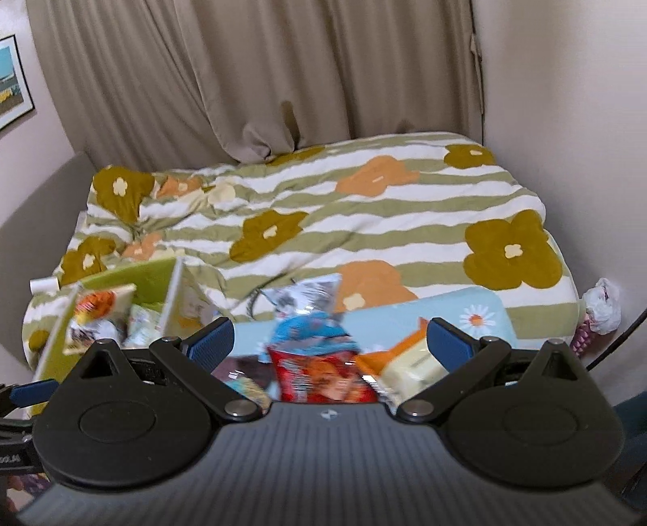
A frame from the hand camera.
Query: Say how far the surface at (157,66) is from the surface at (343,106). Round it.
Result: ~92 centimetres.
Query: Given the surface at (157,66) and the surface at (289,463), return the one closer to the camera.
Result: The surface at (289,463).
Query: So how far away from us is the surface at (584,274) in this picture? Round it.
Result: ~70 centimetres.
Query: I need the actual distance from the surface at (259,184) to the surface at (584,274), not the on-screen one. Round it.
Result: ~122 centimetres.
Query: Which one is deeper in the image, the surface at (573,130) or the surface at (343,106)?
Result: The surface at (343,106).
